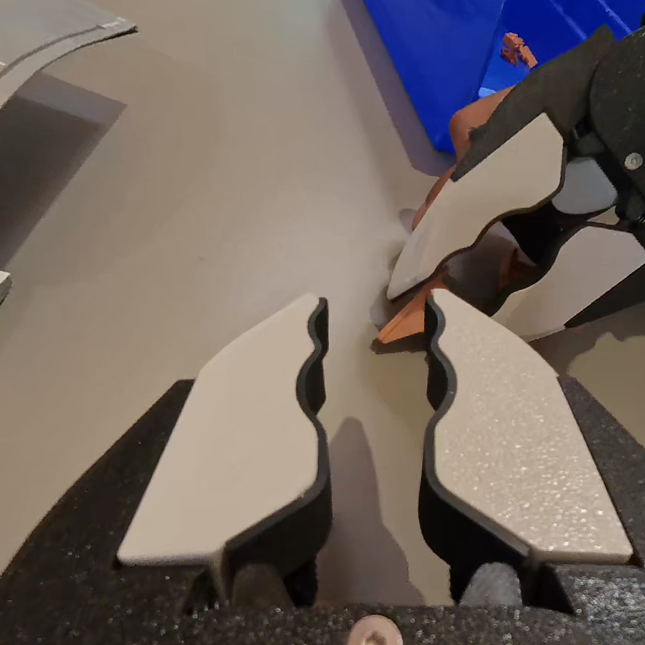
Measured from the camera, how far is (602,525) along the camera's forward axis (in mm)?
61

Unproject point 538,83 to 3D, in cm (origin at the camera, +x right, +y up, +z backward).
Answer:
(8.0, 8.7, -16.1)

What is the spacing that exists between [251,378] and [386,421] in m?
0.101

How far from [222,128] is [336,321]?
0.127 m

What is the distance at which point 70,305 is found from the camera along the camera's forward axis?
174 mm

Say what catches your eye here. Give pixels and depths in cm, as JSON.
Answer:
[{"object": "grey worktop", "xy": [246, 115], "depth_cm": 26.6}]

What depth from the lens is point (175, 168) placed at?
0.744 ft

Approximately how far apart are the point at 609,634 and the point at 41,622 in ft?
0.216

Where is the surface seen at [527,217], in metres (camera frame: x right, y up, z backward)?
(0.105, 0.053, -0.224)

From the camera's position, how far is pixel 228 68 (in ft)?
0.938

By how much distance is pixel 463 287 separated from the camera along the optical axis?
0.793 feet

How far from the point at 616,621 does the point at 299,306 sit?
89 millimetres

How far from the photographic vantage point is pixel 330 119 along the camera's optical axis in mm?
291

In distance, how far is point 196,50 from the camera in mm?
285

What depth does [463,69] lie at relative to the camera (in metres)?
0.267
